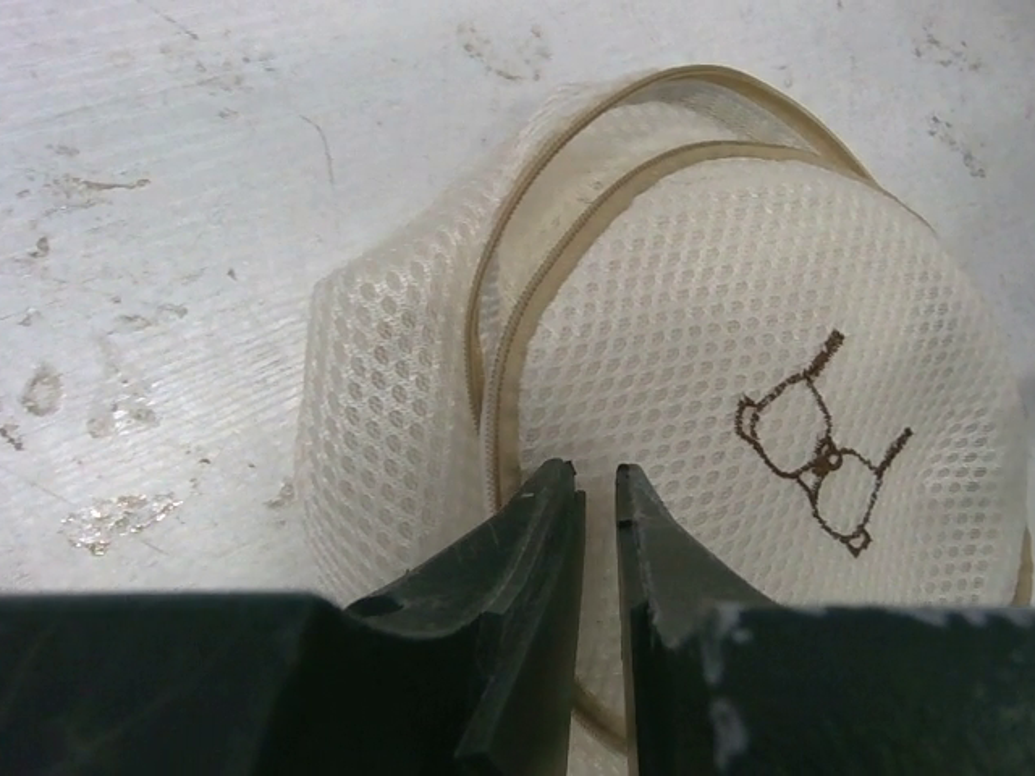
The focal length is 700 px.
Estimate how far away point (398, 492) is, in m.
0.145
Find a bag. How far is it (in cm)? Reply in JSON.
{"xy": [667, 299], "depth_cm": 15.3}
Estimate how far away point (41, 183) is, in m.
0.155
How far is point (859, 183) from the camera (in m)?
0.173
